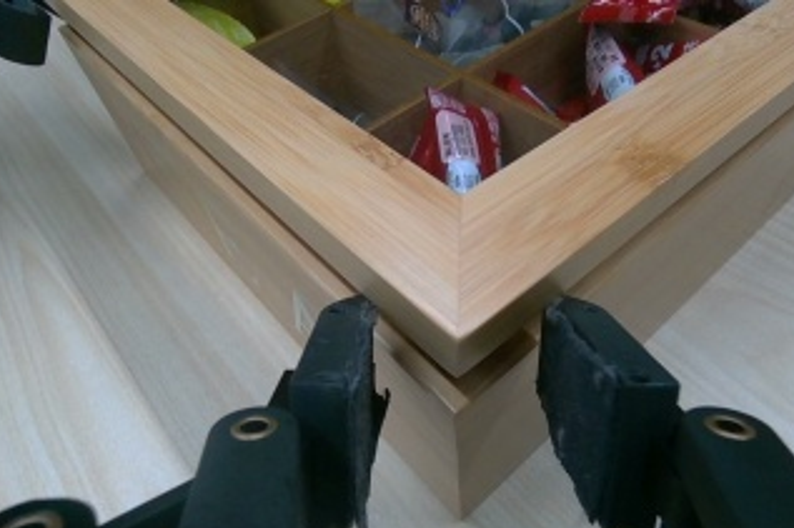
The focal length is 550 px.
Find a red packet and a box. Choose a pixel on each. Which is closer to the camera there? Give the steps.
Red packet: at (457, 146), depth: about 13.9 cm
Box: at (634, 193), depth: about 9.5 cm
Compare the depths: 9.5 < 13.9
Closer: box
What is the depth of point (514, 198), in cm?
9.6
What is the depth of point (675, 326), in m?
0.19
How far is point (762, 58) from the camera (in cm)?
13.0
